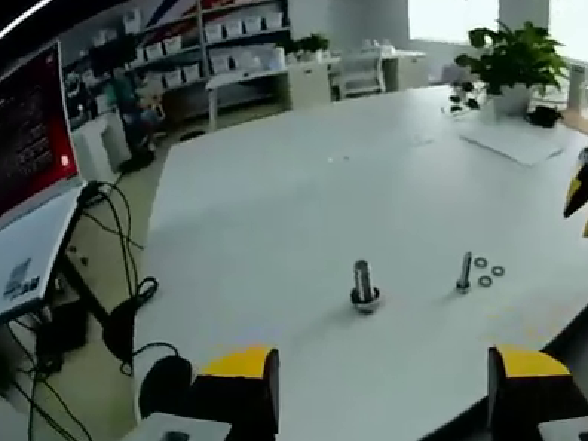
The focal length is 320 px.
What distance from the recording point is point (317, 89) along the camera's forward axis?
2999mm

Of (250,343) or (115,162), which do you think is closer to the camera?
(250,343)

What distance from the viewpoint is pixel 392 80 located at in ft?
10.34

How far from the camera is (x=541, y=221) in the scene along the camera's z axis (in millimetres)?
403

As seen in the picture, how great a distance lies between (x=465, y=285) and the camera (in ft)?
1.12

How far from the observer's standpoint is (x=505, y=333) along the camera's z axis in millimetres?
276

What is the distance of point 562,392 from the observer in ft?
0.17

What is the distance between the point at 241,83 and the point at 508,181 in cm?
519.9

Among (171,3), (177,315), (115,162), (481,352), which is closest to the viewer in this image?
(481,352)

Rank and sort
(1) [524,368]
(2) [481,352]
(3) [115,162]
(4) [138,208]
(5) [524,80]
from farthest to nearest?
(3) [115,162], (4) [138,208], (5) [524,80], (2) [481,352], (1) [524,368]

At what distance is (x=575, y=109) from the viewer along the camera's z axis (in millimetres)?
817

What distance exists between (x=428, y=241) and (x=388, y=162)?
294mm

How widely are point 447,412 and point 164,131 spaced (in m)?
5.37

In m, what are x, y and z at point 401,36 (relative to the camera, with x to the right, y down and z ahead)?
(1.461, -2.789, 3.926)

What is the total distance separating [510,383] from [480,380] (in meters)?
0.24

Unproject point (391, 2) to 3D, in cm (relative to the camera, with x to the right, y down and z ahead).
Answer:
(129.8, -344.6, 388.9)

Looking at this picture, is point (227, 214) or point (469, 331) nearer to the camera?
point (469, 331)

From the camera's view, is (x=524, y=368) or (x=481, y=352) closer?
(x=524, y=368)

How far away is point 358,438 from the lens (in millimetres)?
237

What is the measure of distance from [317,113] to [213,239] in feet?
2.49

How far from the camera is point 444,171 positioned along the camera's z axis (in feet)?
1.98

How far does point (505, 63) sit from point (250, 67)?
308.5 cm

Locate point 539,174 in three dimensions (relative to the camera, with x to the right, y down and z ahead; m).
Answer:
(0.523, -0.101, 0.519)
